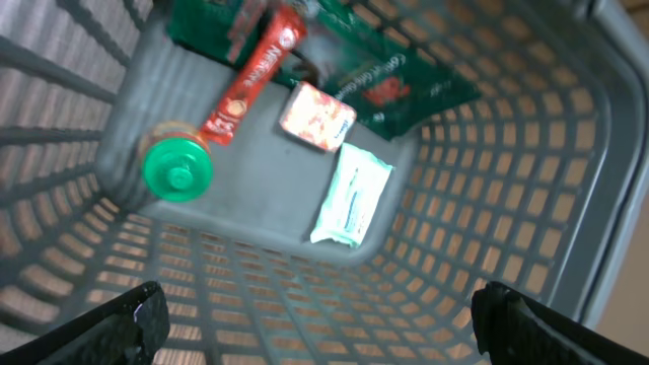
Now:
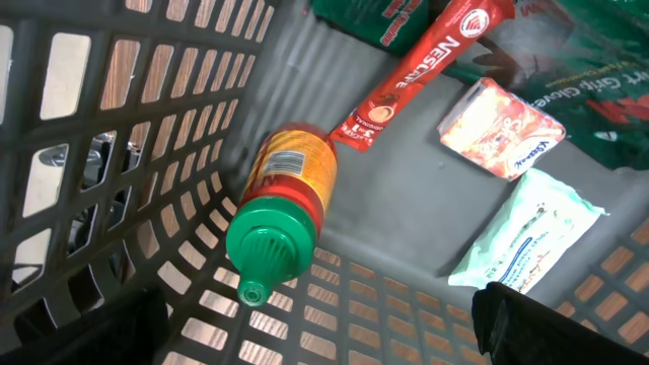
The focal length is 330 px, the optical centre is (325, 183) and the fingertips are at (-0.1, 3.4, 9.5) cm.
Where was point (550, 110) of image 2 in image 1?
[344, 101]
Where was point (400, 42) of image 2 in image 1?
[239, 57]
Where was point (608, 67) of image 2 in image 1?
[363, 66]
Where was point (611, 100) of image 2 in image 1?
[372, 89]
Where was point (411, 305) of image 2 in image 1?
[290, 269]
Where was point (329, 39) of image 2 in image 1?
[186, 58]
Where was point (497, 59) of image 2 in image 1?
[306, 65]
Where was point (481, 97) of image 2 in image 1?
[301, 92]
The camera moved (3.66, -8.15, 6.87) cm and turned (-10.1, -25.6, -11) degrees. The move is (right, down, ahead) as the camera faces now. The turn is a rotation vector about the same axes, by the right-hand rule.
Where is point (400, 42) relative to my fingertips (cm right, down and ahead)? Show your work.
Match in image 1: (239, 57)
Lens distortion: small
With the camera's turn undone = (239, 57) rotated by (10.1, 25.6, 11) degrees = (422, -17)
Disparity in y = -17 - 42 = -59 px
Pixels from centre = -17 - 183 = -200 px
Depth = (focal length × move down - pixels from centre × move ahead) / disparity = (330 × (-8.15) - (-200) × 6.87) / (-59) = (-2689.5 - (-1374)) / (-59) = -1315.5 / (-59) = 22.3 cm
Right of the camera = (x - centre x) × depth / focal length = (400 - 325) × 22.3 / 330 = 5.1 cm
Down from the camera = (y - centre y) × depth / focal length = (42 - 183) × 22.3 / 330 = -9.5 cm
Offset = (right, down, depth) - fingertips = (5.1, -9.5, 22.3) - (-0.1, 3.4, 9.5) = (5.2, -12.9, 12.8) cm
Between the fingers? no
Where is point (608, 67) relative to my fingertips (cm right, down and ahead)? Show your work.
Match in image 1: (363, 66)
Lens distortion: small
With the camera's turn undone = (363, 66) rotated by (10.1, 25.6, 11) degrees = (582, -8)
Disparity in y = -8 - 67 = -75 px
Pixels from centre = -8 - 183 = -191 px
Depth = (focal length × move down - pixels from centre × move ahead) / disparity = (330 × (-8.15) - (-191) × 6.87) / (-75) = (-2689.5 - (-1312.17)) / (-75) = -1377.33 / (-75) = 18.4 cm
Right of the camera ≈ 16.0 cm
Down from the camera ≈ -6.5 cm
Offset = (right, down, depth) - fingertips = (16.0, -6.5, 18.4) - (-0.1, 3.4, 9.5) = (16.1, -9.9, 8.9) cm
Between the fingers? no
